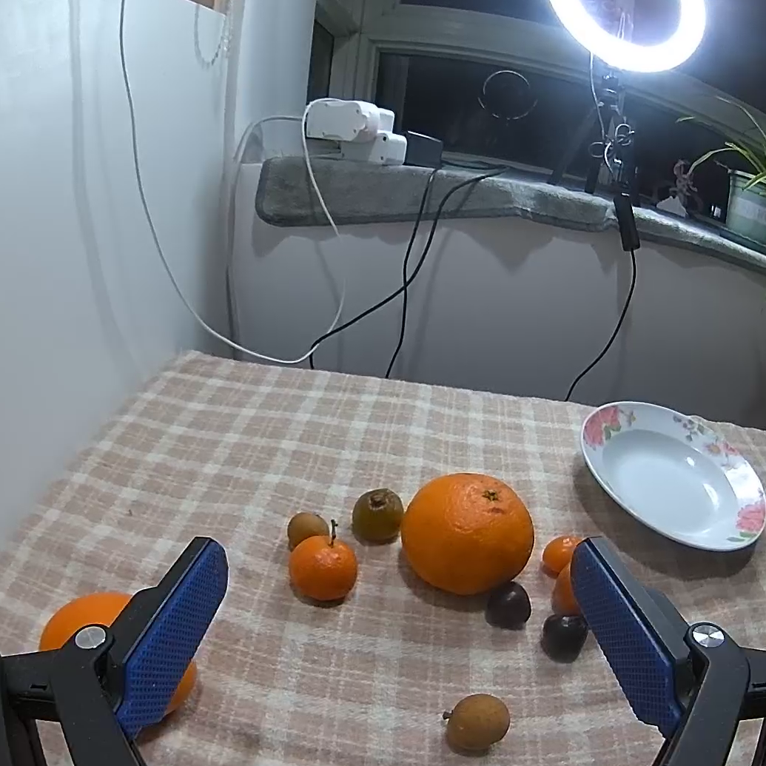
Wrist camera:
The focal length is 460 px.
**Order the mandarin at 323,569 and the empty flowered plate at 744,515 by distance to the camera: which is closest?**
the mandarin

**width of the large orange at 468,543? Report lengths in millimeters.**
about 73 millimeters

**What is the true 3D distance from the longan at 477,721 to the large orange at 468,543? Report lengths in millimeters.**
about 91 millimeters

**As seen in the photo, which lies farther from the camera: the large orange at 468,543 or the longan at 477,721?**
the large orange

